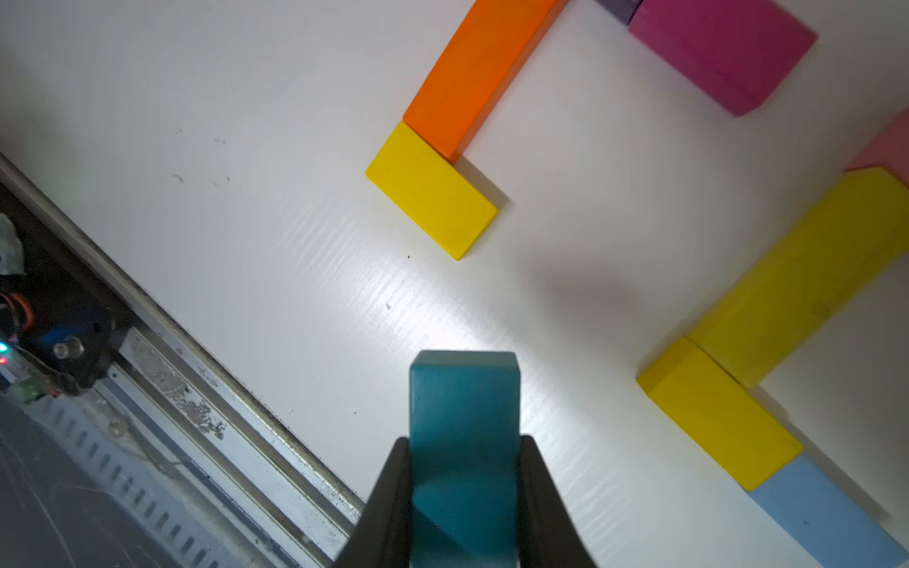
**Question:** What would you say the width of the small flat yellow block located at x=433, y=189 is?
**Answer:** roughly 3.0 centimetres

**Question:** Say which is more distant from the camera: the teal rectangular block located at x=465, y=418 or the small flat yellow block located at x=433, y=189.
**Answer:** the small flat yellow block

